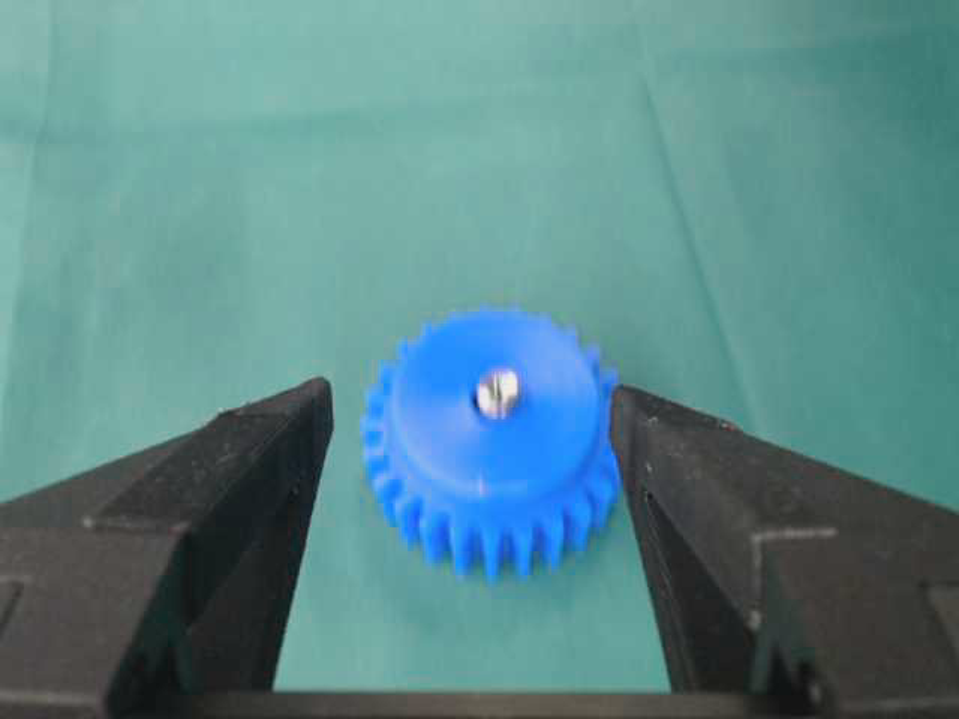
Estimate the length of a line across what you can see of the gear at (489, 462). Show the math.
Physical size ≈ 7.9 cm
Opposite edges: (485, 309), (493, 577)
Size in pixels = √((493 - 485)² + (577 - 309)²) = 268 px
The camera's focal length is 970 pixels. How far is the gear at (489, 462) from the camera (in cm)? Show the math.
Distance from the camera = focal length × physical size / size in pixels = 970 × 7.9 / 268 = 28.6 cm
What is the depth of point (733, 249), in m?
0.346
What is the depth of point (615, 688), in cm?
27.5
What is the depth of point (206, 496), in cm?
10.4
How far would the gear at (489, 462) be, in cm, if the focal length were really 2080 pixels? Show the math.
Distance from the camera = focal length × physical size / size in pixels = 2080 × 7.9 / 268 = 61.3 cm
